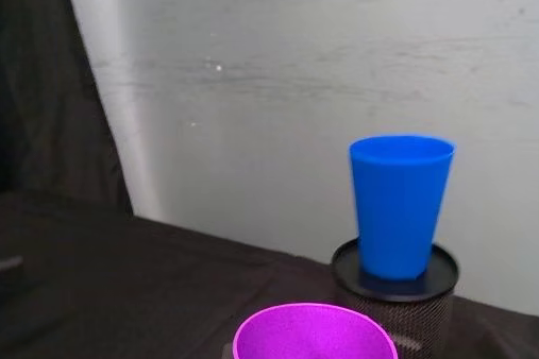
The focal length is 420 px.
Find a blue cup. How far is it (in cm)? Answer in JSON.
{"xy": [400, 172], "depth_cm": 22.7}
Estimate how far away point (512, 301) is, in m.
0.67
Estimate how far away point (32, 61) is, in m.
0.78
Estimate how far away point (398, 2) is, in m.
0.59
